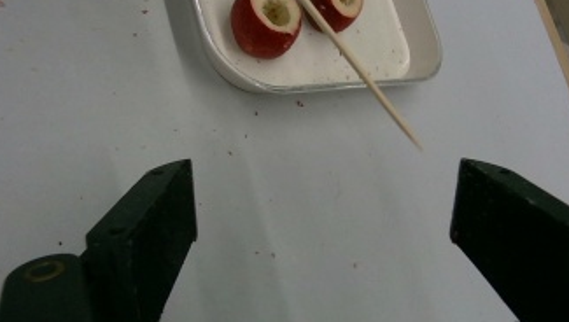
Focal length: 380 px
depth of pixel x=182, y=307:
133 mm.
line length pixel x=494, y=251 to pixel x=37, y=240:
126 mm.
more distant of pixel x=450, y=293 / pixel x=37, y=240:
Pixel x=450, y=293.
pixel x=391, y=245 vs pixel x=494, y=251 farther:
Pixel x=391, y=245.
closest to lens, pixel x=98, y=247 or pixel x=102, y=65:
Pixel x=98, y=247.
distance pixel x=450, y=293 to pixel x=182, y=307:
145 mm.
